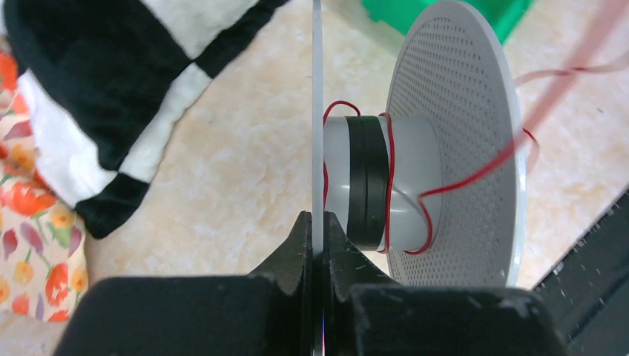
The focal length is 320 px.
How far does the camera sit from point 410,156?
156mm

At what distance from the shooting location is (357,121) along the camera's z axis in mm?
168

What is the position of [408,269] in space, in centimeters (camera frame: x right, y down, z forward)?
(5.3, 5.5, 19.2)

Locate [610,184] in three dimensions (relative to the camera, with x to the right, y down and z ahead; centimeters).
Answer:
(35.3, 0.8, 38.4)

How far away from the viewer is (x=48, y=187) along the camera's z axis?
336 millimetres

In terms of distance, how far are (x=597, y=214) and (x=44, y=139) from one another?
2.028 feet

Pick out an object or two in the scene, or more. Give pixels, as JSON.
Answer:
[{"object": "red cable", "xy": [392, 159]}]

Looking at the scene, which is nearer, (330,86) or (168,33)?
(168,33)

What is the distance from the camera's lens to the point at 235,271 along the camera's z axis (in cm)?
35.8

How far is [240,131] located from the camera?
1.239ft

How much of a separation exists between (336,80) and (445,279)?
0.970ft

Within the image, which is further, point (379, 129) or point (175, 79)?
point (175, 79)

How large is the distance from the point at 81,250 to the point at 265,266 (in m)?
0.325

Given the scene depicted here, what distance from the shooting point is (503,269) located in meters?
0.106

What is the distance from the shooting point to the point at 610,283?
1.194 feet

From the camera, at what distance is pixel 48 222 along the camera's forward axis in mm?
318

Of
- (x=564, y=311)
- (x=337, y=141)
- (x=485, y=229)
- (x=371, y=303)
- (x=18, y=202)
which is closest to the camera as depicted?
(x=371, y=303)

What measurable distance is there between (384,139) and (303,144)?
226 mm
